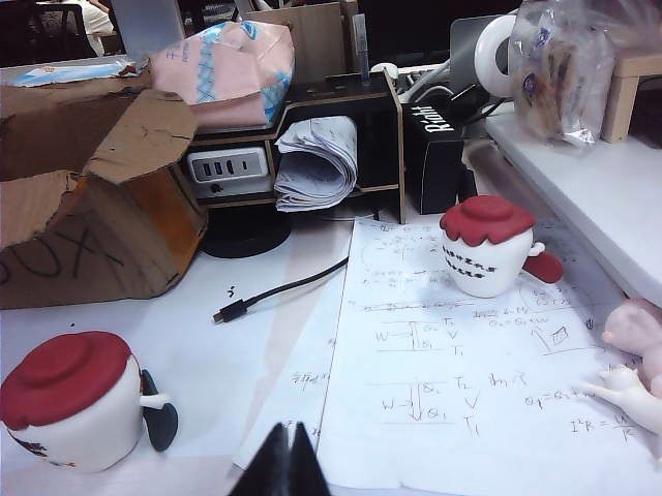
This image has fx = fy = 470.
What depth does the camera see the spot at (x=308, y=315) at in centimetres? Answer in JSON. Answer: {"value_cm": 37.4}
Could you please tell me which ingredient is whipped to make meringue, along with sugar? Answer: Egg whites.
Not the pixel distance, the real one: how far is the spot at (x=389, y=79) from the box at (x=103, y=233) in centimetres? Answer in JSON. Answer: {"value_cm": 36.6}
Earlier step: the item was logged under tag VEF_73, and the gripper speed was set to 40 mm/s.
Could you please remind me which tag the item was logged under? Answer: Tag VEF_73.
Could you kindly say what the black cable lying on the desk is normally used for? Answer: It is normally used for charging devices or transferring data between them.
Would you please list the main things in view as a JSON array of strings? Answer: ["cardboard box", "white objects with red tops", "sheets of paper with handwritten notes", "black cable", "power strip", "rolled-up papers", "pink and blue package", "black box", "clear plastic bag", "black gripper"]
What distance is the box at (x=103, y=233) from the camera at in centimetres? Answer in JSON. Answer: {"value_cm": 36.5}
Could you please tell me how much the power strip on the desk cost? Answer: I'm sorry, but the photo doesn't show what the power strip cost, so I can't tell.
